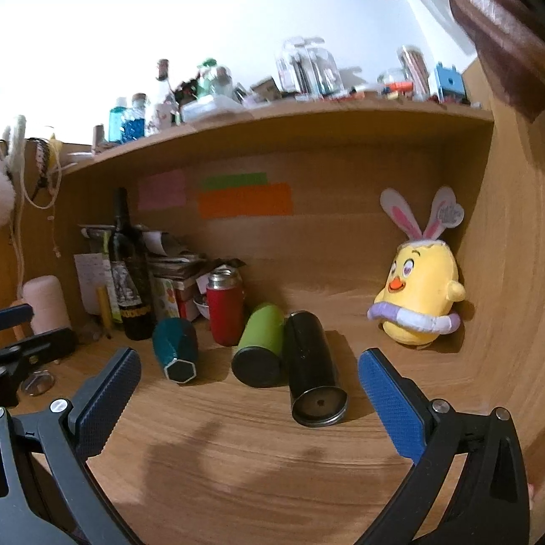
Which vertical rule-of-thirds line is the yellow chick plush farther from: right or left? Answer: left
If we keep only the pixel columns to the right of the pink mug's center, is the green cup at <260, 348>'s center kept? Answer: yes
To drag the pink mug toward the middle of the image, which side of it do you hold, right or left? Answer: right
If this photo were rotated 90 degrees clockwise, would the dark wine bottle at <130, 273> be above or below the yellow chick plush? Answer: above
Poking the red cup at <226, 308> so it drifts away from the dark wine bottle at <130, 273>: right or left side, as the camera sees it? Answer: left
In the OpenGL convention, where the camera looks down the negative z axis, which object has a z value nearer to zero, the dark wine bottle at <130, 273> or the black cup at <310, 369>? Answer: the black cup
